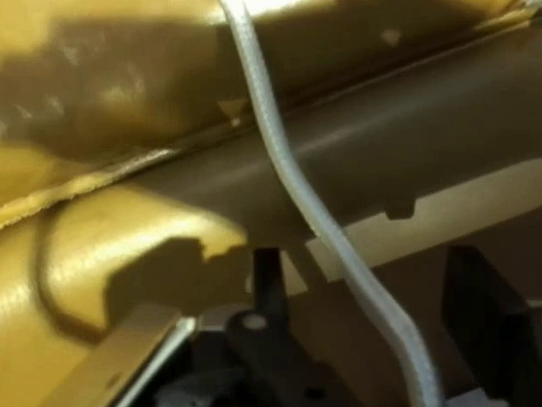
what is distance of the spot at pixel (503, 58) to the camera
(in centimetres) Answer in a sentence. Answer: Seen from the camera, the spot at pixel (503, 58) lies at a depth of 19.3 centimetres.
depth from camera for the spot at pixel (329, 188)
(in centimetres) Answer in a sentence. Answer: The distance from the camera to the spot at pixel (329, 188) is 19.5 centimetres.
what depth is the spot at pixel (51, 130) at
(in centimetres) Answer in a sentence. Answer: The spot at pixel (51, 130) is at a depth of 18.2 centimetres.
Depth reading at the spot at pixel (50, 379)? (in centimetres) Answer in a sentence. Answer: The spot at pixel (50, 379) has a depth from the camera of 19.6 centimetres.
